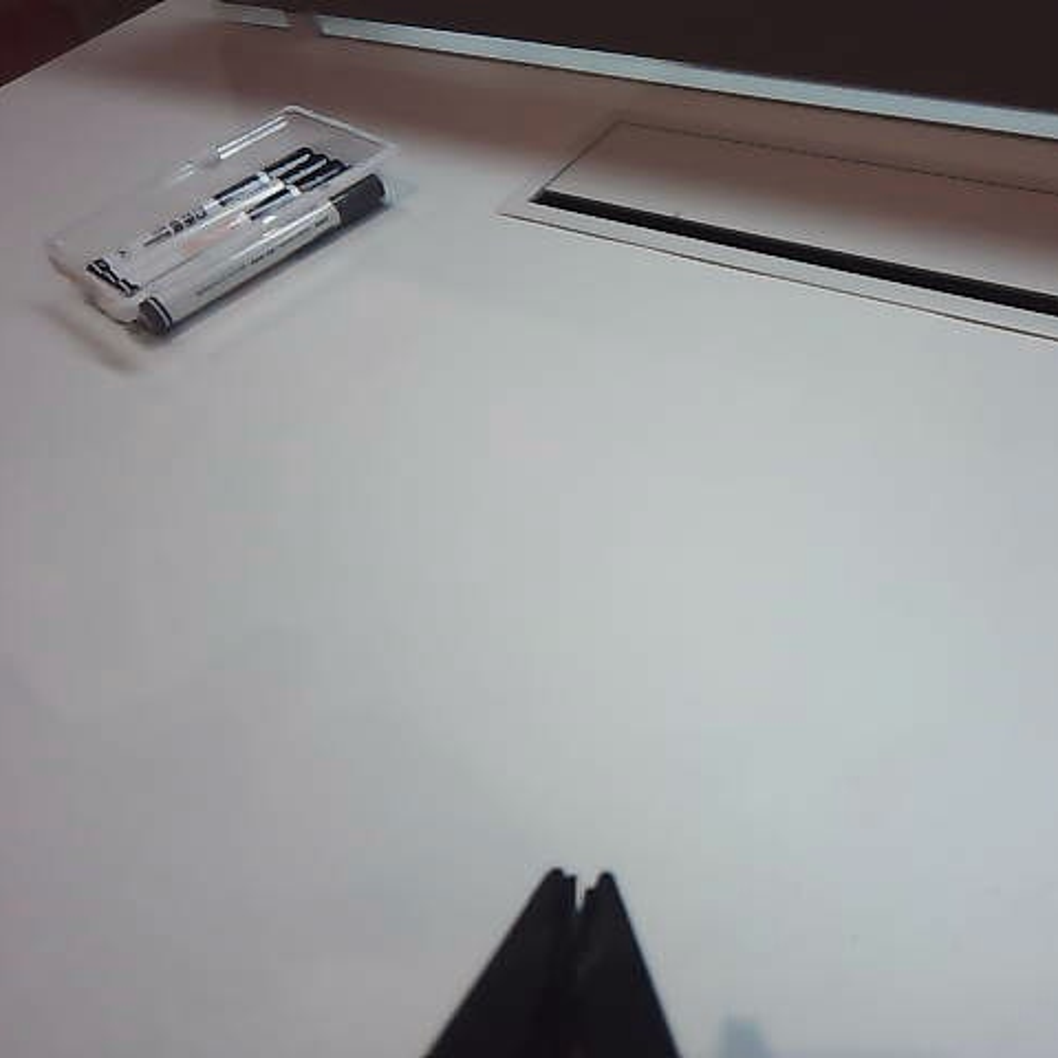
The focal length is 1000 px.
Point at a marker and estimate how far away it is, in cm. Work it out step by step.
Position in the image: (188, 296)
Endpoints: (144, 320), (380, 182)
Apparent size = sqrt((380 - 144)^2 + (320 - 182)^2) = 273 px
True size: about 14.5 cm
Depth = focal length * true size / apparent size = 1000 * 14.5 / 273 = 53.1 cm
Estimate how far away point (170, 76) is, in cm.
73.6
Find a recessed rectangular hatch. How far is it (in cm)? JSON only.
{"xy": [1021, 252], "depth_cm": 46.6}
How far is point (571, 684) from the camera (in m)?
0.335
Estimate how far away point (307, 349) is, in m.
0.484
